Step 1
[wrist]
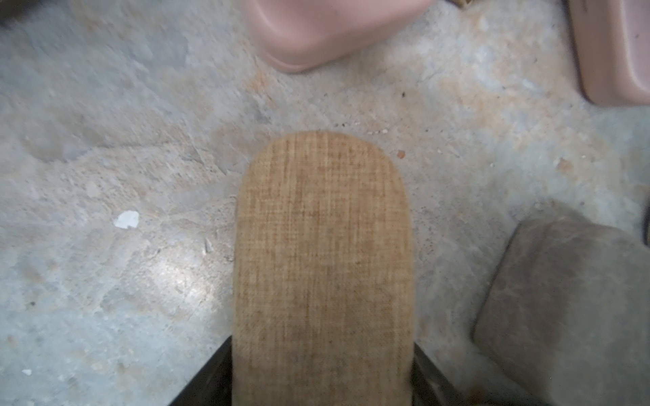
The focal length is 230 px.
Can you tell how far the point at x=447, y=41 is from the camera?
About 107 mm.
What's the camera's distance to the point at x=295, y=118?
About 100 mm.
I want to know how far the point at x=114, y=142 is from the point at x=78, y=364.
About 86 mm.
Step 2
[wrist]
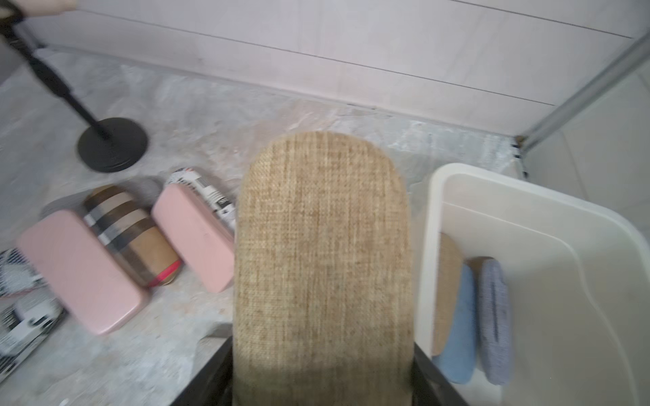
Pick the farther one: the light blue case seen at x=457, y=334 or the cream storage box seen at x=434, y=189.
The light blue case.
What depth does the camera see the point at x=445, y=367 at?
About 301 mm.
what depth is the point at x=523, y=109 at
About 493 mm.
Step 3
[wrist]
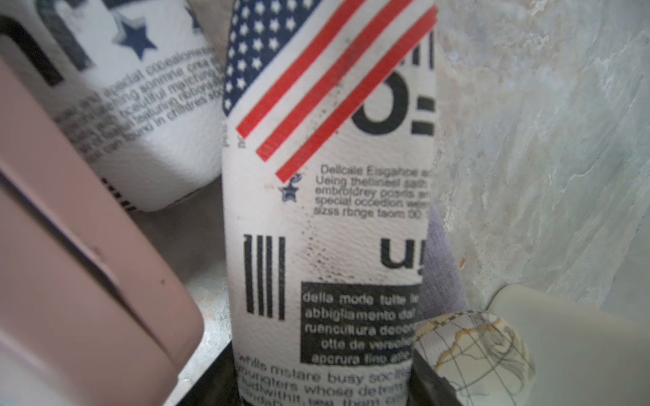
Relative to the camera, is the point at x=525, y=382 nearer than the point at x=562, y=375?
Yep.
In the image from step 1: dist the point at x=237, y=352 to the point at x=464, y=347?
About 111 mm.
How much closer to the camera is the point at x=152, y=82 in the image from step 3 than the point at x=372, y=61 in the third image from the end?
37 mm.
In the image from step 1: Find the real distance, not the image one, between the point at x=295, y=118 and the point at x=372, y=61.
About 43 mm.
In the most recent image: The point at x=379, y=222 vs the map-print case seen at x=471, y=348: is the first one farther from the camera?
Nope.
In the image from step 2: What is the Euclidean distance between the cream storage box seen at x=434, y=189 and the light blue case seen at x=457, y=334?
About 205 mm.
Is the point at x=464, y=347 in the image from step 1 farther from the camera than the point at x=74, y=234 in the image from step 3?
Yep.
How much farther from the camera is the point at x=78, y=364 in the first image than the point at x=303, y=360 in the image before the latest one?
23 mm.
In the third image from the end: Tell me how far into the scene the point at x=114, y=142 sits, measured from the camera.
About 92 mm.
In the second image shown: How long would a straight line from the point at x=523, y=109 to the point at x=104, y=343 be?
About 851 mm.
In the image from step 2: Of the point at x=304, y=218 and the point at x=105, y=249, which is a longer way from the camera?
The point at x=105, y=249.
